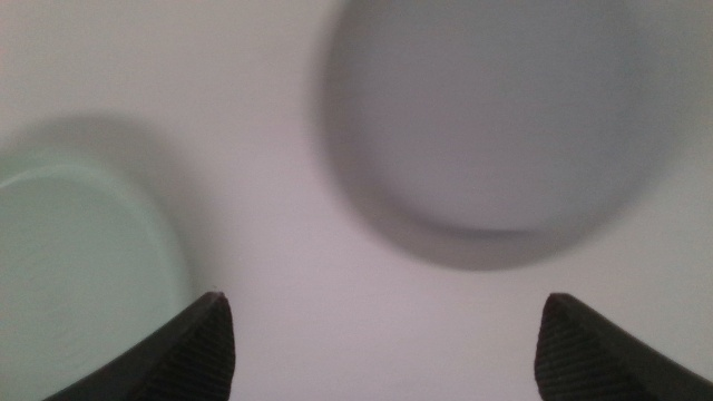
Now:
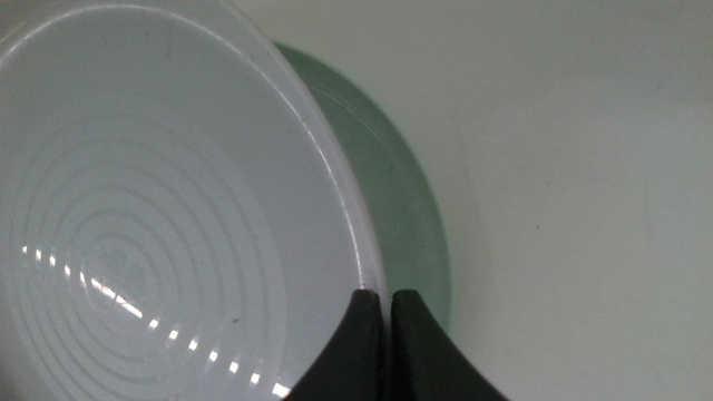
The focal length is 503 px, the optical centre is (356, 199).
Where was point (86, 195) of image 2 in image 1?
out of view
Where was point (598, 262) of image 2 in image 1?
[278, 260]
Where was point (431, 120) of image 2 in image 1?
[169, 187]
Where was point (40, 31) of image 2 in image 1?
out of view
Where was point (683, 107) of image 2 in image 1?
[308, 163]
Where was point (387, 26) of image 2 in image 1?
[133, 130]
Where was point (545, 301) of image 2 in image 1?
[252, 289]
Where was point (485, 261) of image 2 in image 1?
[215, 271]
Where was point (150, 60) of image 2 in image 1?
out of view
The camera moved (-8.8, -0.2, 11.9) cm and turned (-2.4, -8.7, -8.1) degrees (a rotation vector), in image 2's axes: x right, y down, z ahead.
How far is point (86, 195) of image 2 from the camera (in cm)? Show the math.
Match in image 1: out of view, so can't triangulate
Depth by eye ≈ 15.1 cm
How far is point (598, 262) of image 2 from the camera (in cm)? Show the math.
Match in image 1: (278, 260)
Lens distortion: small
Without the rotation = (278, 260) rotated by (2.4, 8.7, 8.1) degrees = (349, 232)
Shift in x = 349 - 598 = -249 px
Pixels from centre = 349 - 356 = -7 px
Depth = (focal length · move right - pixels from centre · move ahead) / shift = (503 · (-8.8) - (-7) · 11.9) / (-249) = (-4426.4 - (-83.3)) / (-249) = -4343.1 / (-249) = 17.4 cm
